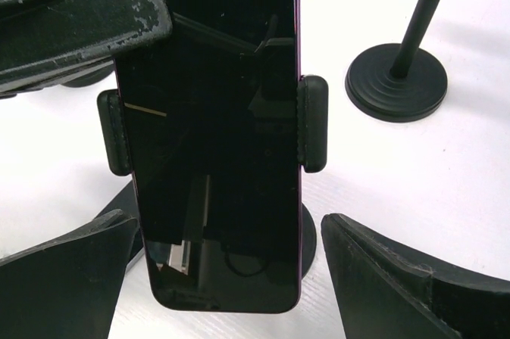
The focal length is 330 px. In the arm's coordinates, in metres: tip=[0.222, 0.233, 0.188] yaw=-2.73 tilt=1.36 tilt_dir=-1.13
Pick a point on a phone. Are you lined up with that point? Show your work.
Phone: at (209, 82)
Spot straight below the gripper: (226, 220)
Gap right in the picture ≈ 0.001 m
Gap up in the picture ≈ 0.033 m
Picture right, in the arm's axes = (cos(yaw), sin(yaw)) = (cos(-2.73), sin(-2.73)) = (-0.916, -0.400)
Picture up, in the arm's axes = (-sin(yaw), cos(yaw)) = (0.400, -0.916)
Move = gap right · picture right + gap up · picture up = 0.001 · (-0.916, -0.400) + 0.033 · (0.400, -0.916) = (0.012, -0.031) m
New position = tip + move = (0.222, 0.233) + (0.012, -0.031) = (0.234, 0.202) m
Distance to move = √(0.012² + (-0.031)²) = 0.033 m
Lined up (within 0.02 m)? 0.033 ≥ 0.02, so no
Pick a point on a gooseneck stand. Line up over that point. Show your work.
Gooseneck stand: at (396, 76)
Spot straight below the gripper: (226, 220)
Gap right in the picture ≈ 0.171 m
Gap up in the picture ≈ 0.230 m
Picture right, in the arm's axes = (cos(yaw), sin(yaw)) = (cos(-2.73), sin(-2.73)) = (-0.916, -0.400)
Picture up, in the arm's axes = (-sin(yaw), cos(yaw)) = (0.400, -0.916)
Move = gap right · picture right + gap up · picture up = 0.171 · (-0.916, -0.400) + 0.230 · (0.400, -0.916) = (-0.065, -0.279) m
New position = tip + move = (0.222, 0.233) + (-0.065, -0.279) = (0.157, -0.046) m
Distance to move = √((-0.065)² + (-0.279)²) = 0.286 m
Lined up already (within 0.02 m)? 0.286 ≥ 0.02, so no
